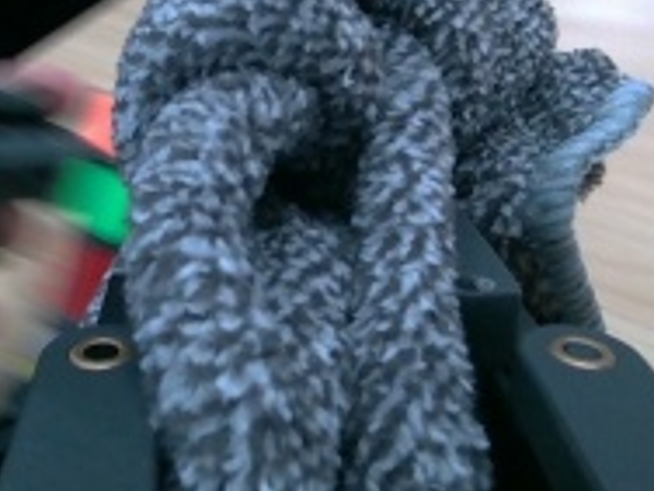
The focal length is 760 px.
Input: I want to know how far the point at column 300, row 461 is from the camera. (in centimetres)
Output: The point at column 300, row 461 sits about 6 centimetres away.
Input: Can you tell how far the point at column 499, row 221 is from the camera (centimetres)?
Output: The point at column 499, row 221 sits about 11 centimetres away.
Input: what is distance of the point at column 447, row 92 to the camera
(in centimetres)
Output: Looks like 10 centimetres.
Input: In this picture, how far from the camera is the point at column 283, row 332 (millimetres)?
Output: 71 millimetres or so.
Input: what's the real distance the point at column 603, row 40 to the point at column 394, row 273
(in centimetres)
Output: About 34 centimetres, straight-line.
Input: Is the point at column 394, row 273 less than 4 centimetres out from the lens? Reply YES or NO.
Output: NO
